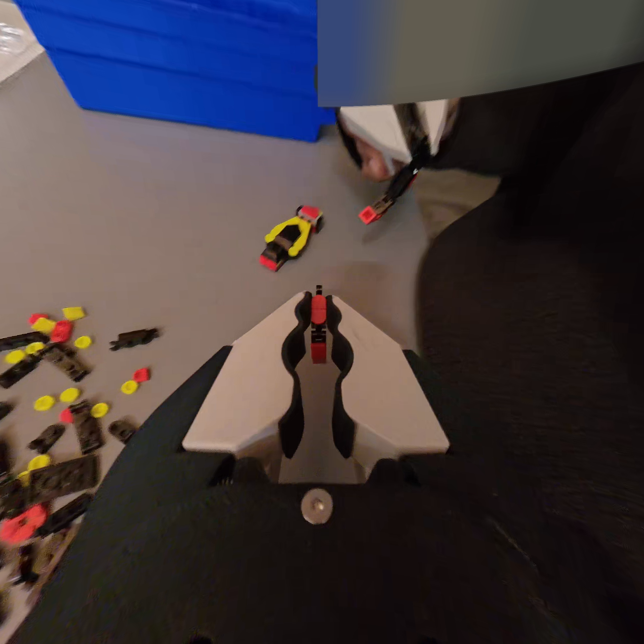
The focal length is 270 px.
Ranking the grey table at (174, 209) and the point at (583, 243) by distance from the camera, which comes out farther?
grey table at (174, 209)
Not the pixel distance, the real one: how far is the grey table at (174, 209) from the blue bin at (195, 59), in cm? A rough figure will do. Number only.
16
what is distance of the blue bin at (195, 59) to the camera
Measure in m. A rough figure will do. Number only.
0.27
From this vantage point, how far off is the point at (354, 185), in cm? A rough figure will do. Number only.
32
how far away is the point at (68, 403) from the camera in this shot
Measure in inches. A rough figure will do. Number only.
6
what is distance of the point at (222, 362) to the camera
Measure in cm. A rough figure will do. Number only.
9
